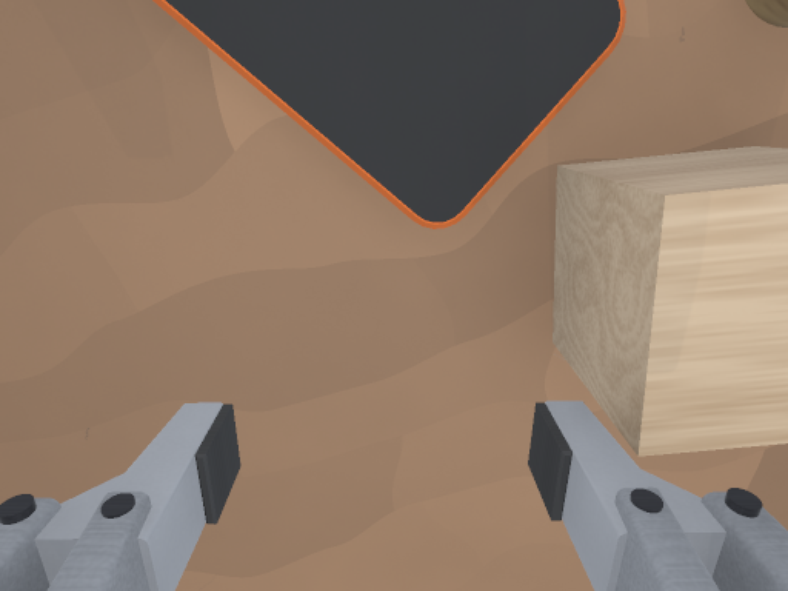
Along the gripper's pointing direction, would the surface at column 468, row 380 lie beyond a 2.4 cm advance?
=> yes
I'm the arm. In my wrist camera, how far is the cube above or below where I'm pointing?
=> Moving 3.7 cm up aligns it.
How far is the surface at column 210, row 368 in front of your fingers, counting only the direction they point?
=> Around 4.2 cm forward.
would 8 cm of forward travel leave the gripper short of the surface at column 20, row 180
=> no
